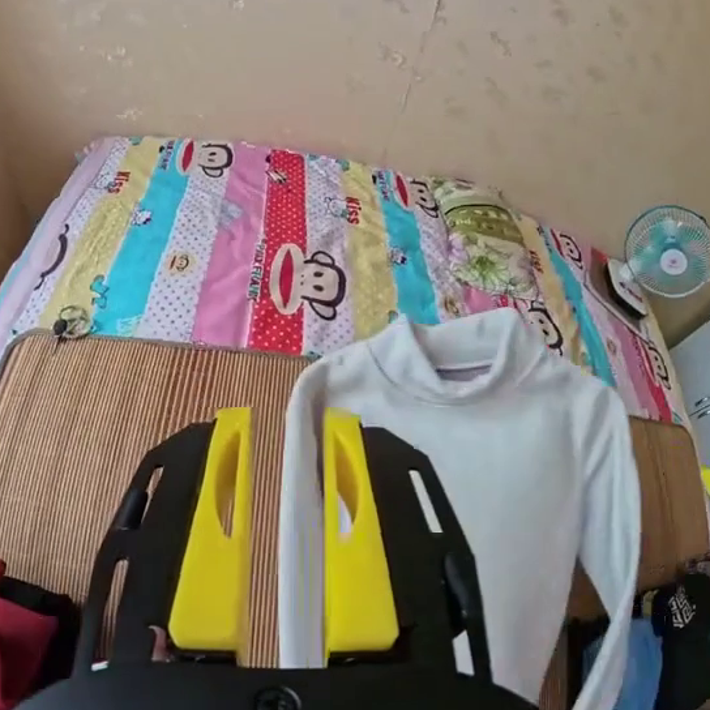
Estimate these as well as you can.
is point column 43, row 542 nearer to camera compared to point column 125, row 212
yes
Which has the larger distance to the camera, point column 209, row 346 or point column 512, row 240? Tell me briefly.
Farther: point column 512, row 240
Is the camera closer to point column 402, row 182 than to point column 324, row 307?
no
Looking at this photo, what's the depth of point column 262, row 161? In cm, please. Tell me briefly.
I'd estimate 104.0 cm.
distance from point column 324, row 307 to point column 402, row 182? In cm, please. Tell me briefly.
64.7 cm
